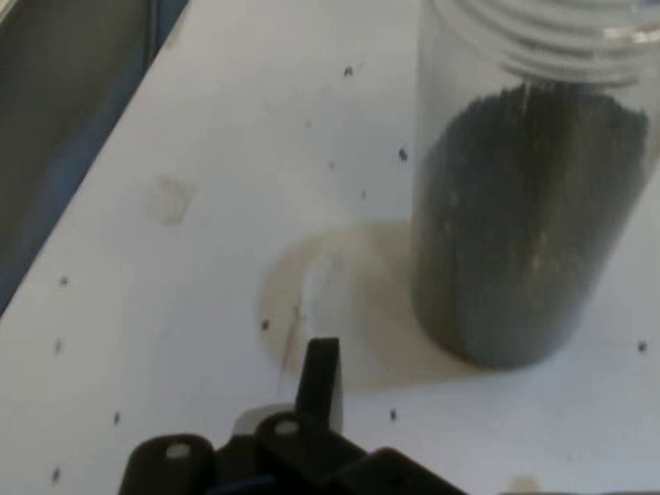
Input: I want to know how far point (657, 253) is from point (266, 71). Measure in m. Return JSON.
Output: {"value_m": 0.181}
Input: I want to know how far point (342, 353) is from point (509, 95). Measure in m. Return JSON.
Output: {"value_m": 0.152}
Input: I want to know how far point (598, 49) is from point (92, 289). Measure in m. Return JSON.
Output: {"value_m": 0.225}
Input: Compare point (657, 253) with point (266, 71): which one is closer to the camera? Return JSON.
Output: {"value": "point (657, 253)"}
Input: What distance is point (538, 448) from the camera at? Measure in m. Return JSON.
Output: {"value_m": 0.287}
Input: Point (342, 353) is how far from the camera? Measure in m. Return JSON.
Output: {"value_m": 0.309}
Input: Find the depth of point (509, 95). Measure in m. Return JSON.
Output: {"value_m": 0.180}
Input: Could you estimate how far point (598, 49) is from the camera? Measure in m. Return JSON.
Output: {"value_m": 0.166}
